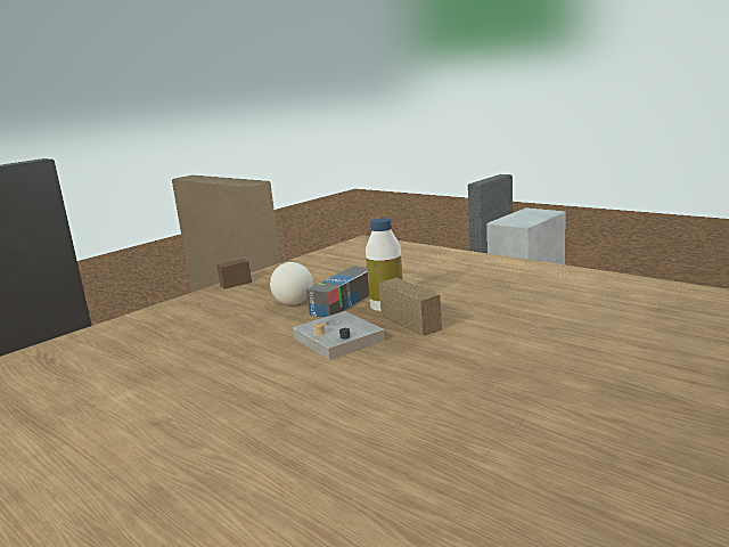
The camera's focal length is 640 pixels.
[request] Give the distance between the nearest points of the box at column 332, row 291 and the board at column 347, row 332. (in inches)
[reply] 1
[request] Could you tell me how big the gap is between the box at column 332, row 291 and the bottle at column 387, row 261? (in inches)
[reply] 1
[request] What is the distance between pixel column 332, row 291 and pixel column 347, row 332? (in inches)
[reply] 5
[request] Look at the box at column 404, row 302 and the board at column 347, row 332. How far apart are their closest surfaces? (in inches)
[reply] 2
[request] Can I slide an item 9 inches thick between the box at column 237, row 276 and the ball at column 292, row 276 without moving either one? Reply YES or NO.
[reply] NO
